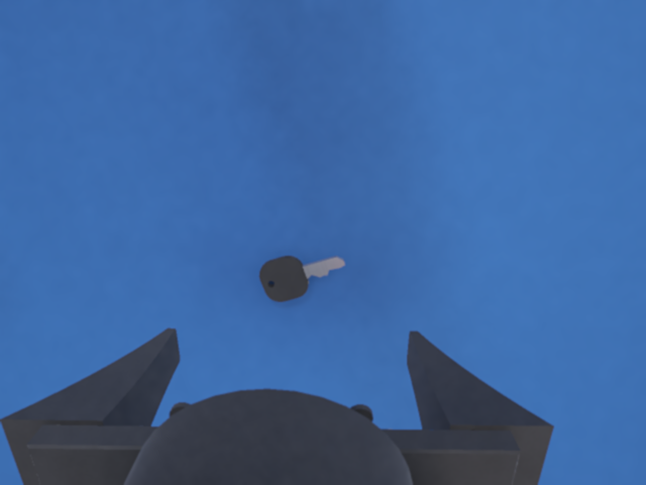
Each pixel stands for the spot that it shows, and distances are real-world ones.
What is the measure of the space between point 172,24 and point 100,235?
0.364ft

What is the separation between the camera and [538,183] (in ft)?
0.67

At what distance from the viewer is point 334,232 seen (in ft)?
0.71

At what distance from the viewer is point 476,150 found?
20.0 cm

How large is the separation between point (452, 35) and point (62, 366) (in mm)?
277

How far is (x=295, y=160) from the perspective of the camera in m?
0.20

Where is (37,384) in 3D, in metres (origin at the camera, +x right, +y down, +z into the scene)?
(-0.174, 0.087, 0.256)

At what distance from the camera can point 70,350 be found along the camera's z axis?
24.6cm

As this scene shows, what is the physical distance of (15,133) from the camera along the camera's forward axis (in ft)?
0.66

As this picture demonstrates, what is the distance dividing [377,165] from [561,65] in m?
0.09

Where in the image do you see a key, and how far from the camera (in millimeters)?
(293,276), 222 millimeters

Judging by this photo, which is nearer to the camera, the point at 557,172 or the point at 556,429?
the point at 557,172

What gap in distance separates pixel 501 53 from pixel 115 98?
176 mm

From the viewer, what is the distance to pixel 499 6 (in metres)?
0.18

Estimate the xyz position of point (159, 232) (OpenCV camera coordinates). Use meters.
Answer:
(-0.085, -0.005, 0.218)

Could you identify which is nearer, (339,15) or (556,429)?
(339,15)

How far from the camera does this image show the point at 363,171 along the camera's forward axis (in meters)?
0.20

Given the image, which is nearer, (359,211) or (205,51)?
(205,51)
